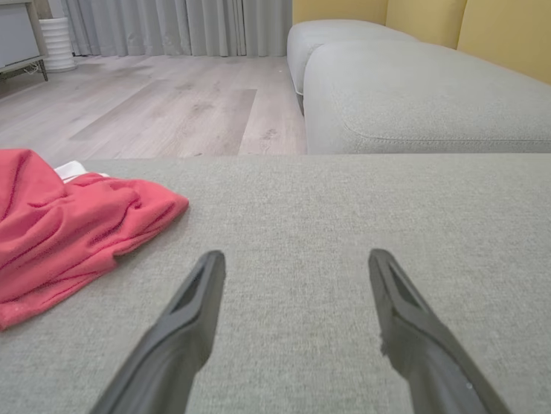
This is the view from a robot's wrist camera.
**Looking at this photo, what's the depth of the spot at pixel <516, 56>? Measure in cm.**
106.1 cm.

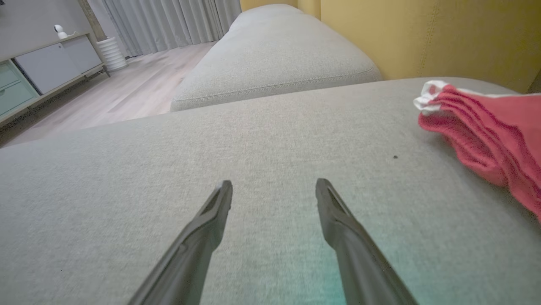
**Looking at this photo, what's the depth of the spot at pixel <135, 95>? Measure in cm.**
171.1 cm.

